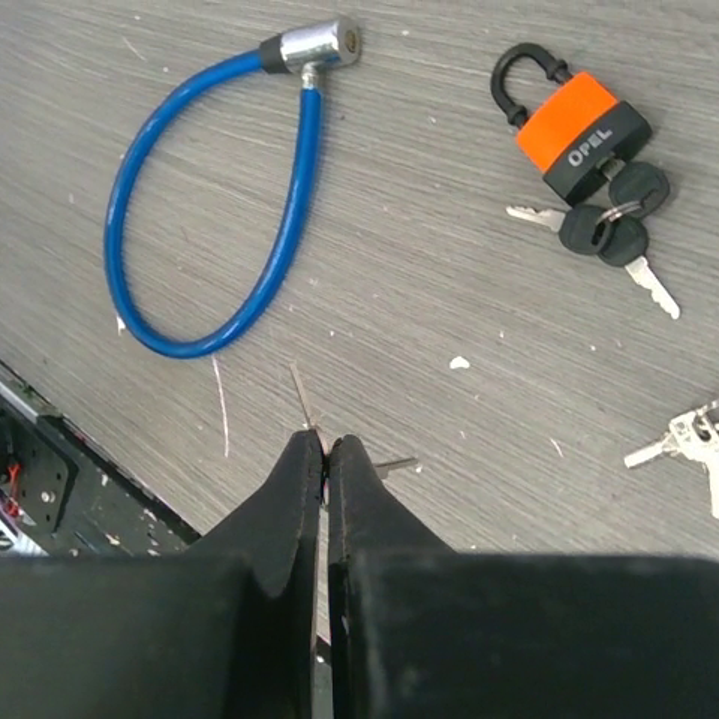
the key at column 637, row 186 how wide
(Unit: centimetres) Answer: About 2.3 centimetres
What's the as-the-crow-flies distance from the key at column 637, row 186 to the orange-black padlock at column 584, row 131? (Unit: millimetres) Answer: About 33 millimetres
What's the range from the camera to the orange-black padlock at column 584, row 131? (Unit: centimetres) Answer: About 28.2 centimetres
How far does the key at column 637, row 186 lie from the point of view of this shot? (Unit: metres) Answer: About 0.276 metres
